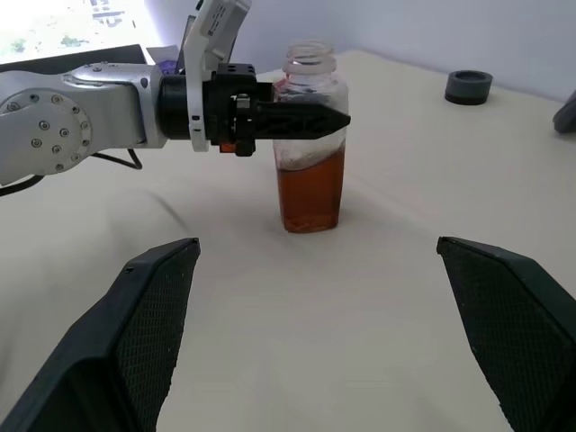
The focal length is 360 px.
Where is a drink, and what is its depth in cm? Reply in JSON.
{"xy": [310, 191], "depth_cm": 30.5}
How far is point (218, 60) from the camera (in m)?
0.253
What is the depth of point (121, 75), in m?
0.249
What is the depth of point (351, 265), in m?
0.294
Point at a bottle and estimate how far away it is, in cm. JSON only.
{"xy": [309, 166], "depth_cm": 28.8}
